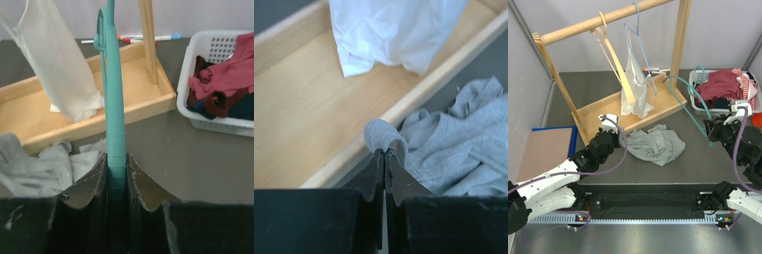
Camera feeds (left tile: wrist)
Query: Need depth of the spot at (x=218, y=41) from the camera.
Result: That's 0.518 meters.
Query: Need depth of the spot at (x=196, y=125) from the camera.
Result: That's 0.473 meters.
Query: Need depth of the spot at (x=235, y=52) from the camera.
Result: That's 0.502 meters.
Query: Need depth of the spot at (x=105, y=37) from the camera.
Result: That's 0.168 meters.
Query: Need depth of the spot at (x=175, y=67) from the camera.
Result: That's 0.615 meters.
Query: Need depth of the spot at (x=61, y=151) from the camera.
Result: That's 0.475 meters.
